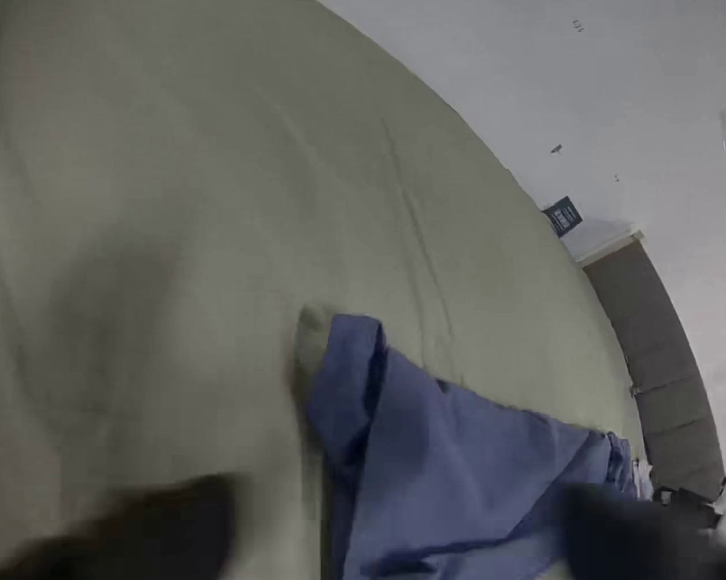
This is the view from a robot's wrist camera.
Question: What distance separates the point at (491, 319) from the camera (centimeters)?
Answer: Approx. 30.3 cm.

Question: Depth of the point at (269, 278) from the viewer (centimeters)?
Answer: Approx. 15.2 cm.

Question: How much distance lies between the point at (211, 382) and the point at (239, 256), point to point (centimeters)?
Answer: Approx. 6.2 cm.

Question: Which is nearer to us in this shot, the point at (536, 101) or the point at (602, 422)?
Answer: The point at (602, 422).

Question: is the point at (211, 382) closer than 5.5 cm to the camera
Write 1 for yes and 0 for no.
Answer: 0

